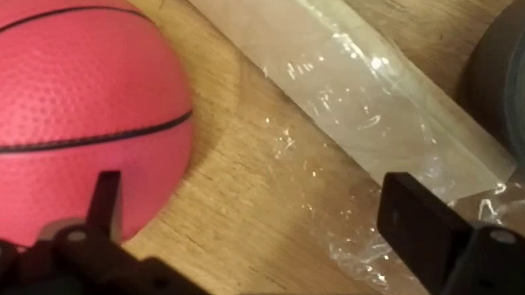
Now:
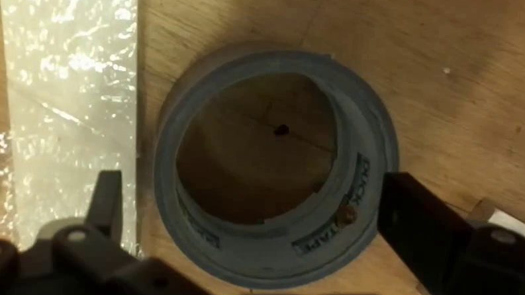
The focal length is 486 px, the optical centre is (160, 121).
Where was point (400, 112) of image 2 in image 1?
out of view
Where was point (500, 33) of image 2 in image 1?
out of view
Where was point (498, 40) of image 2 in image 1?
out of view
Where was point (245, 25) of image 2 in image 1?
out of view
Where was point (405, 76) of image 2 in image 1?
out of view
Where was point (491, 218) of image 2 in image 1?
out of view
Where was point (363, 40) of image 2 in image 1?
out of view
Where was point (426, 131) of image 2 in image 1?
out of view
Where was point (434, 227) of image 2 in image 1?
on the gripper
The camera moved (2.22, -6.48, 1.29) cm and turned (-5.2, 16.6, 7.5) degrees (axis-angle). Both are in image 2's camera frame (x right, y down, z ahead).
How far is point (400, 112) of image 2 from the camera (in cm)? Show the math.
Match in image 1: out of view, so can't triangulate
Depth ≈ 21.7 cm
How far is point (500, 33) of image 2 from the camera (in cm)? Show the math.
Match in image 1: out of view, so can't triangulate
Depth ≈ 20.9 cm
